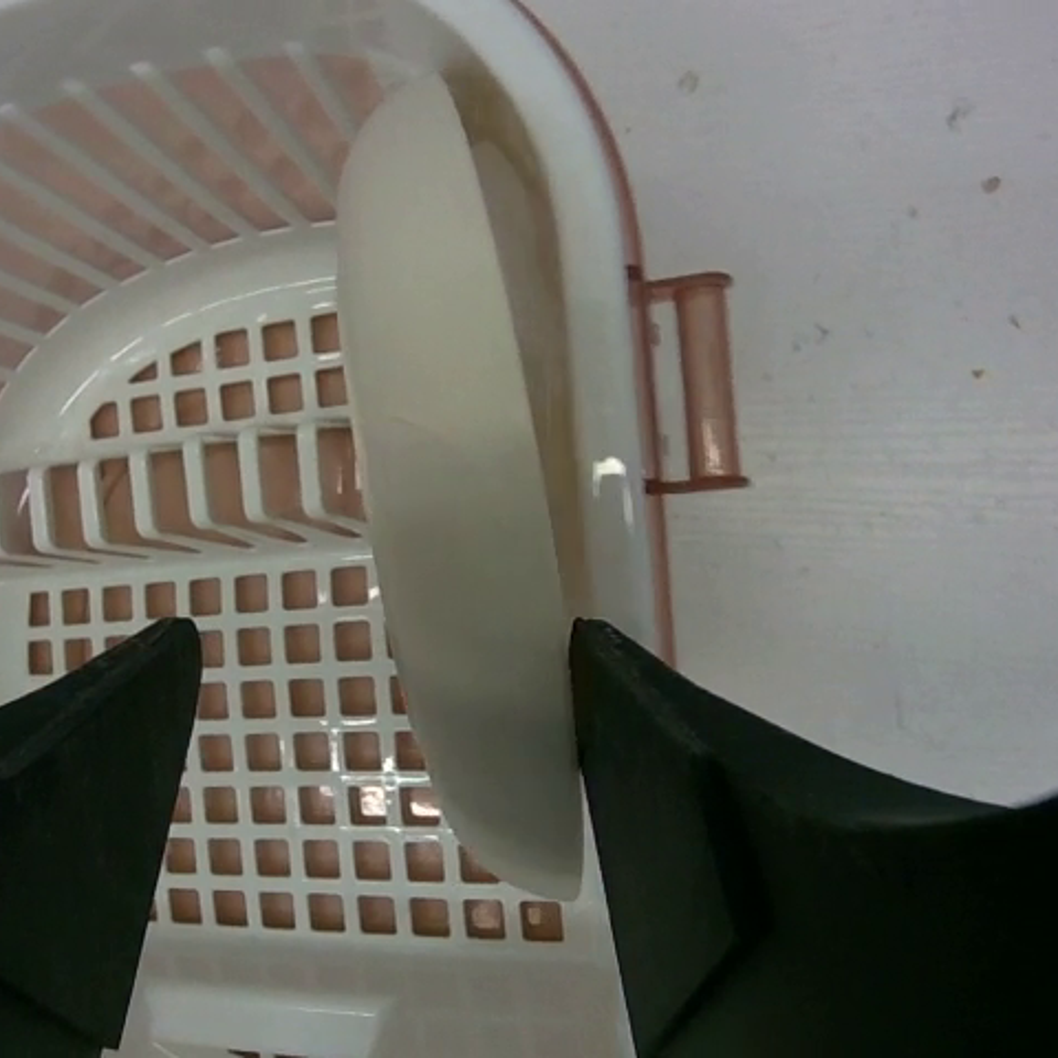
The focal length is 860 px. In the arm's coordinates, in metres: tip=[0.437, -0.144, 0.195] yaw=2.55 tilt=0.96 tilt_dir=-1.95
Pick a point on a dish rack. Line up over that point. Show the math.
Dish rack: pixel (34, 241)
Going straight down, the gripper lands at: (379, 635)
Gap right in the image ≈ -0.159 m
Gap up in the image ≈ 0.125 m
Image right, in the arm's axes = (cos(yaw), sin(yaw)) = (cos(2.55), sin(2.55)) = (-0.830, 0.558)
Image up, in the arm's axes = (-sin(yaw), cos(yaw)) = (-0.558, -0.830)
Move = gap right × image right + gap up × image up = -0.159 × (-0.830, 0.558) + 0.125 × (-0.558, -0.830) = (0.062, -0.192) m
Goal = tip + move = (0.437, -0.144) + (0.062, -0.192) = (0.499, -0.336) m
Distance to move = √(0.062² + (-0.192)²) = 0.202 m
Lined up to begin with (within 0.02 m)? 0.202 ≥ 0.02, so no
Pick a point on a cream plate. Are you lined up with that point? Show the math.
Cream plate: pixel (466, 508)
Going straight down, the gripper lands at: (379, 635)
Gap right in the image ≈ 0.016 m
Gap up in the image ≈ 0.021 m
Image right, in the arm's axes = (cos(yaw), sin(yaw)) = (cos(2.55), sin(2.55)) = (-0.830, 0.558)
Image up, in the arm's axes = (-sin(yaw), cos(yaw)) = (-0.558, -0.830)
Move = gap right × image right + gap up × image up = 0.016 × (-0.830, 0.558) + 0.021 × (-0.558, -0.830) = (-0.025, -0.009) m
Goal = tip + move = (0.437, -0.144) + (-0.025, -0.009) = (0.412, -0.153) m
Distance to move = √((-0.025)² + (-0.009)²) = 0.027 m
Lined up (within 0.02 m)? 0.027 ≥ 0.02, so no
